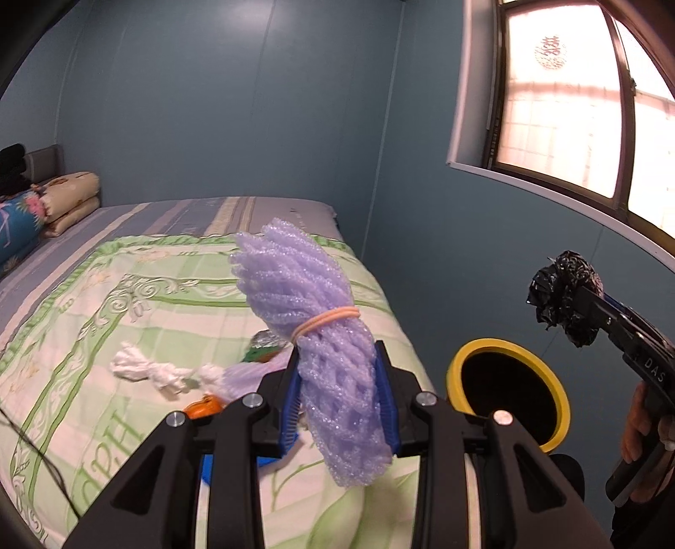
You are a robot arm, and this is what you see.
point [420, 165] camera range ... 107.8 cm
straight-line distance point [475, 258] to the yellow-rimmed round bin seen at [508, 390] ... 44.8 cm
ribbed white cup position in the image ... not visible
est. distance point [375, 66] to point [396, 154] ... 68.2 cm
